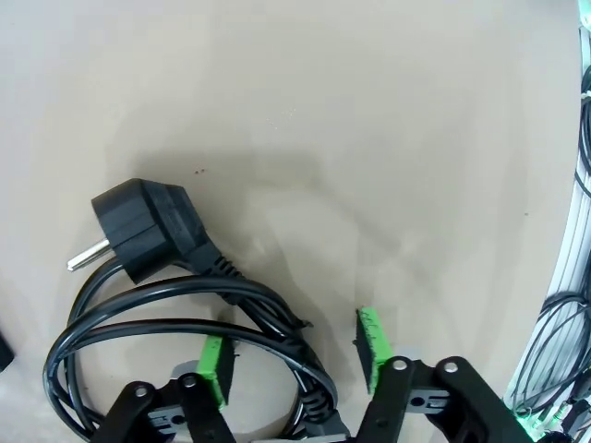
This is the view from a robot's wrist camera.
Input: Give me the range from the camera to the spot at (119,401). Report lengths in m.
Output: 0.085
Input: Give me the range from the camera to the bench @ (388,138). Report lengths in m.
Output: 0.141
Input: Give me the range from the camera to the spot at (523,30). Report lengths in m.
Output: 0.135
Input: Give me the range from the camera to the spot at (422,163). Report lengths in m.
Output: 0.146
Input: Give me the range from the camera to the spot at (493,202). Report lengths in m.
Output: 0.156
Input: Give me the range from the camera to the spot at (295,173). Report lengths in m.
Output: 0.140
